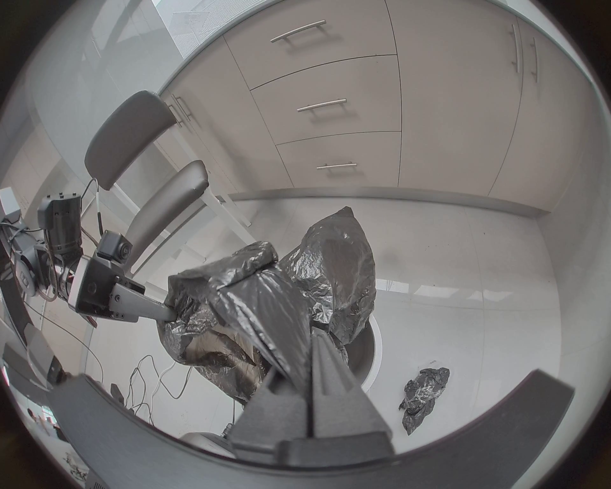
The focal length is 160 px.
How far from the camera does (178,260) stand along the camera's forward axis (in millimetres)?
941

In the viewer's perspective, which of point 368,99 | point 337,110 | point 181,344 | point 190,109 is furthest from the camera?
point 190,109

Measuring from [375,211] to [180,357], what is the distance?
74.9 cm

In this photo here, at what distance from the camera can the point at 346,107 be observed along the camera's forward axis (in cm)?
39.0

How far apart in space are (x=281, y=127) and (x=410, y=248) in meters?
0.633

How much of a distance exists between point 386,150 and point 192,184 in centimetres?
57.3

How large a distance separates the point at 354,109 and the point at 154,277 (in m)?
1.517

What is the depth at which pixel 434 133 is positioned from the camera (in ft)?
1.145

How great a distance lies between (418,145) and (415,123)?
0.243ft

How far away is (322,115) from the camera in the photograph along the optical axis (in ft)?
1.423

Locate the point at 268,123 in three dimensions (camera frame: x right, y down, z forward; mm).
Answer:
(-133, -434, 501)

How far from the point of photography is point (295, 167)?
2.137ft

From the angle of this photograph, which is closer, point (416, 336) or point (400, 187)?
point (416, 336)

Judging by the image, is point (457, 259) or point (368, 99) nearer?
point (368, 99)

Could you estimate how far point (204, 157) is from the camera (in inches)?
28.39

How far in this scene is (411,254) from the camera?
0.523m

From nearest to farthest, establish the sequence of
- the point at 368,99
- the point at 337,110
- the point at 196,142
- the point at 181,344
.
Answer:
the point at 181,344 → the point at 368,99 → the point at 337,110 → the point at 196,142

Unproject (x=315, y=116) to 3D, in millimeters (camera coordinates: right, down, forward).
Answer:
(34, -406, 441)

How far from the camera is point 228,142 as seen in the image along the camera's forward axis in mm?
614

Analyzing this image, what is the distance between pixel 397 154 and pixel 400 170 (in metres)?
0.065

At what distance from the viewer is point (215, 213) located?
1.236 feet

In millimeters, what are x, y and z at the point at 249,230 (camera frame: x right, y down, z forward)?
(-297, -74, 863)
